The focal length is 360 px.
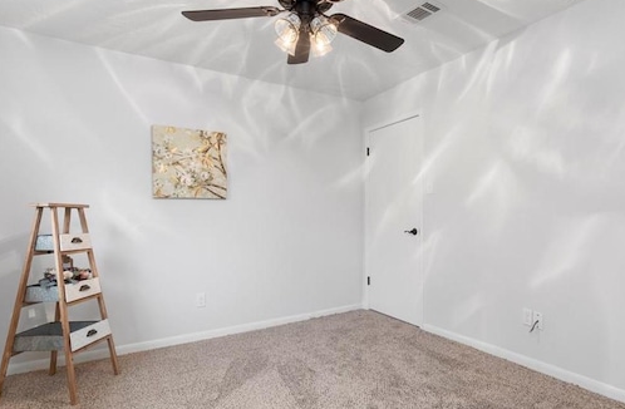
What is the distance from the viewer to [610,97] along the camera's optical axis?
1.96 m

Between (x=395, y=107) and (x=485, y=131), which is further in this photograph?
(x=395, y=107)

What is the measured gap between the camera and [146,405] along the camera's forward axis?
2.05 m

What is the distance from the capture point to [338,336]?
9.95 feet

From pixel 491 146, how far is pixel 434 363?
5.38ft

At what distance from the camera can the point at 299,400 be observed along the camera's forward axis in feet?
6.64

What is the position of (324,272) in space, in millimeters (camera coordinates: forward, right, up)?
(3726, 137, -717)

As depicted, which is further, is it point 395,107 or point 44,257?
point 395,107

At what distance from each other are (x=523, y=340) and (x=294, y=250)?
6.86ft

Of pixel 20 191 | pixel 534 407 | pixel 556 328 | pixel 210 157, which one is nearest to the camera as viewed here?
pixel 534 407

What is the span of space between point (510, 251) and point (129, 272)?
9.42 feet

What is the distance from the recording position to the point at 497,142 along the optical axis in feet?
8.46

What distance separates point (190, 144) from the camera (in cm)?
310

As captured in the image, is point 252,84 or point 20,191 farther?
point 252,84

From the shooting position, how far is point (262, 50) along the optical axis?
9.24 feet

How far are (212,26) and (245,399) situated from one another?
235 cm

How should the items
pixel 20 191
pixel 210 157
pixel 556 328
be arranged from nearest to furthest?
pixel 556 328, pixel 20 191, pixel 210 157

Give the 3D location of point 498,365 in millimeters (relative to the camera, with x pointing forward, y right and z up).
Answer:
(2365, 1291, -1114)

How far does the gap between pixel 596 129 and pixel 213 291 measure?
9.94 ft

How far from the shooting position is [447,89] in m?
3.00

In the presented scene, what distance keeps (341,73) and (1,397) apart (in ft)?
10.7

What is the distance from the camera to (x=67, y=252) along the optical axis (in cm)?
230

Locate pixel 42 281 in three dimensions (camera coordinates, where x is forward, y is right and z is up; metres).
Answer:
(2.27, -1.62, -0.47)
